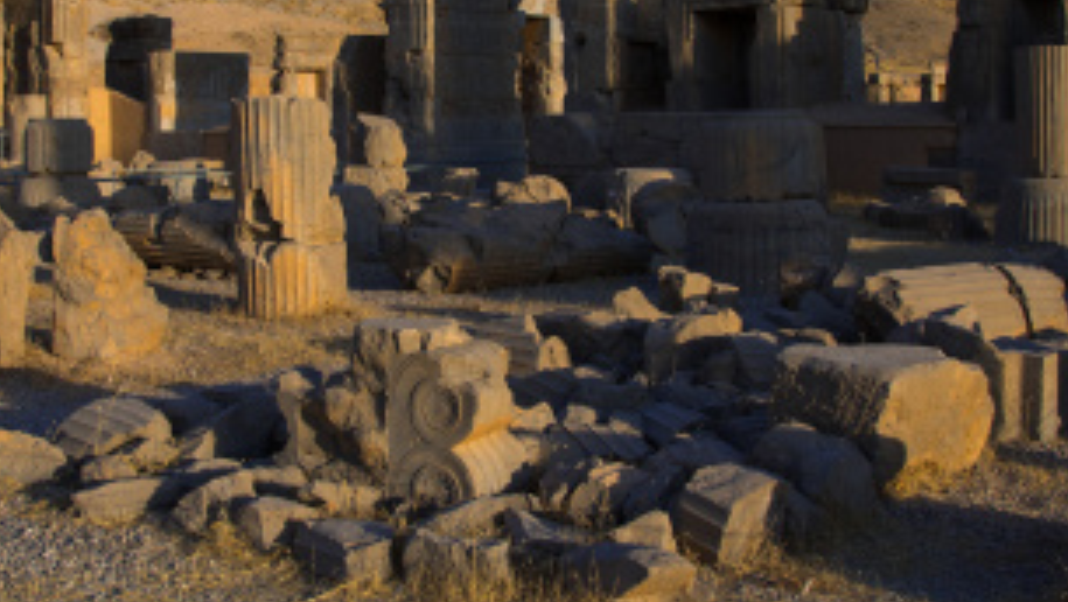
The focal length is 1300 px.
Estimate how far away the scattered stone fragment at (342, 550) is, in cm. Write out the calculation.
Edges: (291, 549), (393, 549)
Physical size ≈ 34.7 cm
Size in pixels = 393 - 291 = 102 px
Depth = focal length * physical size / size in pixels = 1300 * 34.7 / 102 = 442.3 cm
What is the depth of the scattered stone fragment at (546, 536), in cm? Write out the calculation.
Edges: (505, 512), (589, 543)
Physical size ≈ 30.6 cm
Size in pixels = sqrt((589 - 505)^2 + (543 - 512)^2) = 90 px
Depth = focal length * physical size / size in pixels = 1300 * 30.6 / 90 = 442.0 cm
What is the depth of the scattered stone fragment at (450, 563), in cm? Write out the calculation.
Edges: (400, 557), (513, 572)
Physical size ≈ 37.2 cm
Size in pixels = sqrt((513 - 400)^2 + (572 - 557)^2) = 114 px
Depth = focal length * physical size / size in pixels = 1300 * 37.2 / 114 = 424.2 cm
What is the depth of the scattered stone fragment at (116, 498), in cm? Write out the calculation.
Edges: (72, 510), (174, 493)
Physical size ≈ 40.4 cm
Size in pixels = sqrt((174 - 72)^2 + (510 - 493)^2) = 103 px
Depth = focal length * physical size / size in pixels = 1300 * 40.4 / 103 = 509.9 cm
